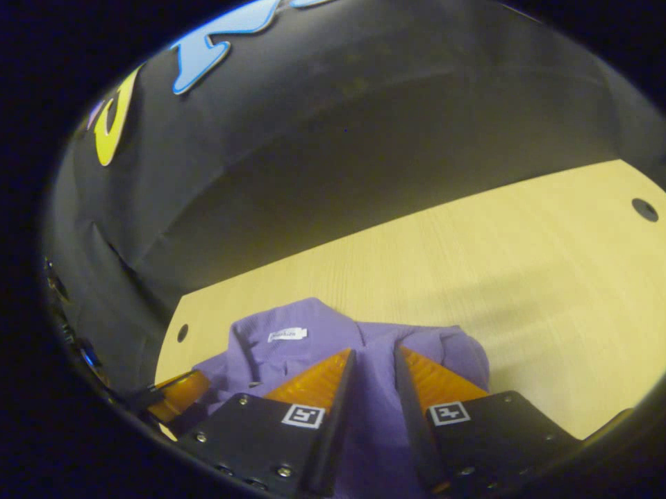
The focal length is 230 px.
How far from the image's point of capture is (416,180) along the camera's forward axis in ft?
0.847

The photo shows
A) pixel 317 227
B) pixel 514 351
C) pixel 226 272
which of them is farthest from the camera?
pixel 226 272

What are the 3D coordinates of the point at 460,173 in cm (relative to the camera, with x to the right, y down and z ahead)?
(16.0, -11.5, 24.0)

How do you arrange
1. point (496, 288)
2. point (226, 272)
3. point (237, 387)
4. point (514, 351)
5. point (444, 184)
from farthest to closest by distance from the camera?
point (226, 272) → point (444, 184) → point (237, 387) → point (496, 288) → point (514, 351)

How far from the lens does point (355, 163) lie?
0.250 metres

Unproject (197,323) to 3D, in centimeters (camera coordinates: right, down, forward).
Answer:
(-29.7, 17.0, 38.8)

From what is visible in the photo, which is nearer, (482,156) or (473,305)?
(473,305)

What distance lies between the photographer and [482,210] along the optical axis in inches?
9.14

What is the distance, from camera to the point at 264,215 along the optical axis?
32.5 cm

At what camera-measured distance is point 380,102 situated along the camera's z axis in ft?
0.616

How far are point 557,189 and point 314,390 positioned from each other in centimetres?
36.9

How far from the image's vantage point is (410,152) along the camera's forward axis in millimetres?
230

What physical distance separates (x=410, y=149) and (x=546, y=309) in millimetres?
238

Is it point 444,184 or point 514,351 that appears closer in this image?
point 514,351

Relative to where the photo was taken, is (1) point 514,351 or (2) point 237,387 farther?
(2) point 237,387

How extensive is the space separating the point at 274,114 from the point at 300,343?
0.286 metres

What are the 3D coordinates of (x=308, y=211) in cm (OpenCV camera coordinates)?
(-3.6, -6.1, 31.2)

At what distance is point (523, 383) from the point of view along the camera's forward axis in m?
0.084

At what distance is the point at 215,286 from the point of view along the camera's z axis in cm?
47.0

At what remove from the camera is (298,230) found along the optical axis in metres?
0.340

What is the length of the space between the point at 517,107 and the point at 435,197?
0.632 feet

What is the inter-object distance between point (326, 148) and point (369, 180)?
7.1cm

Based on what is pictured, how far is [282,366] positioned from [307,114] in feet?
1.020
